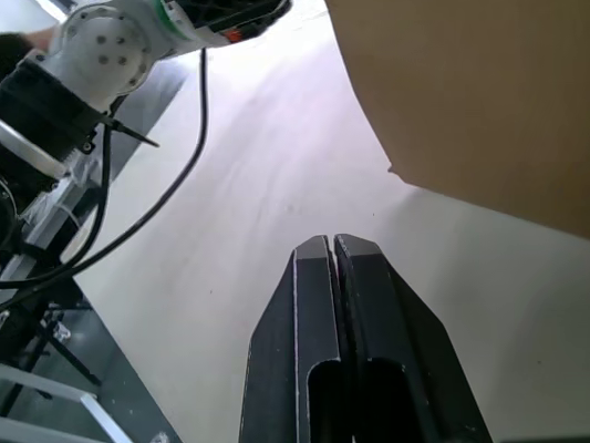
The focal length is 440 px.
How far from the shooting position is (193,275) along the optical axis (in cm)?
32.4

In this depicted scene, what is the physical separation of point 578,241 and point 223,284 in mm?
205

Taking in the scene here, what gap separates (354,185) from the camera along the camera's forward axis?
0.832 feet

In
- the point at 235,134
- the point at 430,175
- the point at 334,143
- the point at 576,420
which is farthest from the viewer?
the point at 235,134

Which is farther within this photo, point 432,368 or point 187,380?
point 187,380

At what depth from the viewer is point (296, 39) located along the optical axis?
0.449 metres

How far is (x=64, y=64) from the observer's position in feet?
0.844

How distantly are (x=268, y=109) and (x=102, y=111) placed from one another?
15.7 centimetres

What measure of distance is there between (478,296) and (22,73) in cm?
25.7

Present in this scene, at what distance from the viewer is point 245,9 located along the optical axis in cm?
20.5

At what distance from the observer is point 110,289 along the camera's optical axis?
40.8 cm

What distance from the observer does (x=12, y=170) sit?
0.242 metres

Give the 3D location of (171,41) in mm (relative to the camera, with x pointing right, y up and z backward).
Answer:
(-77, 112, -269)

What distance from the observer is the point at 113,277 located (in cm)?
41.8

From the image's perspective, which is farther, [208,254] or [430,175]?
[208,254]

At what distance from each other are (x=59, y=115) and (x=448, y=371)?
258 mm

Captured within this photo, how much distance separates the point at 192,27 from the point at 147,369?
0.723 ft

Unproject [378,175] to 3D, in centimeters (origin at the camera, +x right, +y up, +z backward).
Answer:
(4.6, 2.6, -24.5)

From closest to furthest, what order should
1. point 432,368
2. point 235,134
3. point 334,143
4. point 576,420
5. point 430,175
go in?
point 432,368 < point 576,420 < point 430,175 < point 334,143 < point 235,134

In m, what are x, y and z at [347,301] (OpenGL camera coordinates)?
(0.009, -0.013, -0.073)

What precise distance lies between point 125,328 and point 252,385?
1.053 feet

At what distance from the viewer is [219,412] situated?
0.231m

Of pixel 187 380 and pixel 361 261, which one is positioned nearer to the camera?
pixel 361 261
